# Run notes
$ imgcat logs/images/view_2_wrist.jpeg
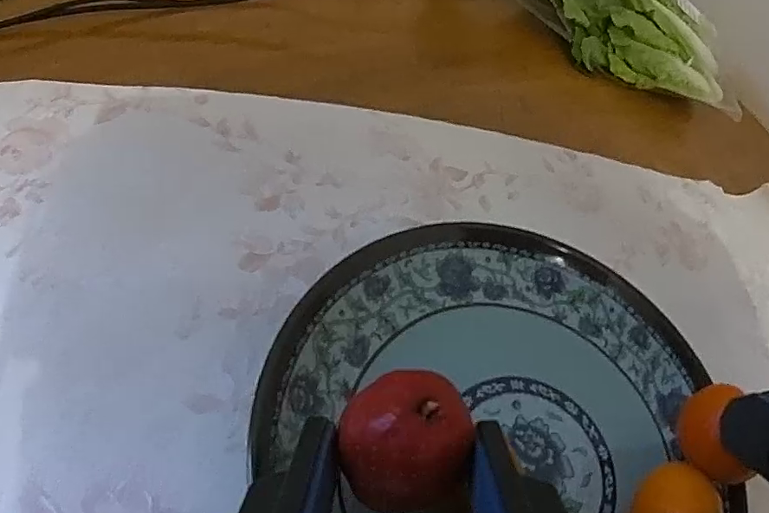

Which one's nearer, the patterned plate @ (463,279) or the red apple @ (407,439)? red apple
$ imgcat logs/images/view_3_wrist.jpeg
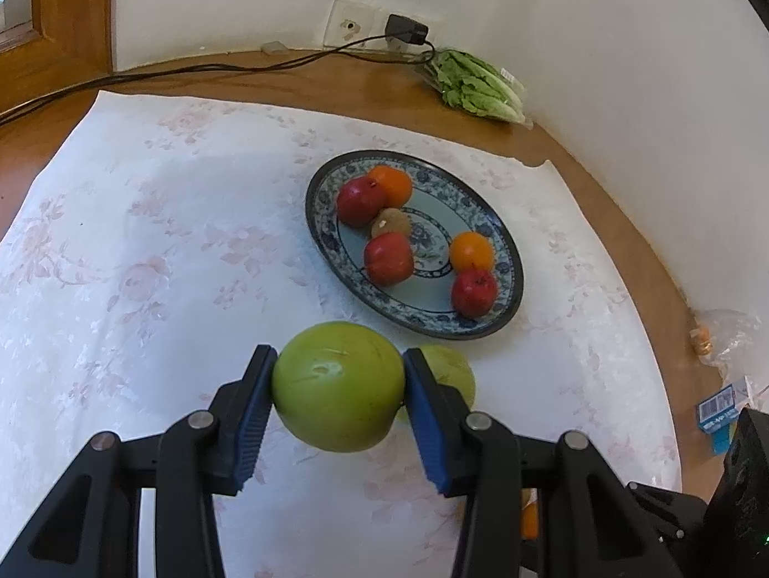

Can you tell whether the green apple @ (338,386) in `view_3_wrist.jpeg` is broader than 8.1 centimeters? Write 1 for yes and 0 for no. 0
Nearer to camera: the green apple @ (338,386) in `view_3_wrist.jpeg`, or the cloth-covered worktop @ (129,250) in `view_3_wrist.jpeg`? green apple
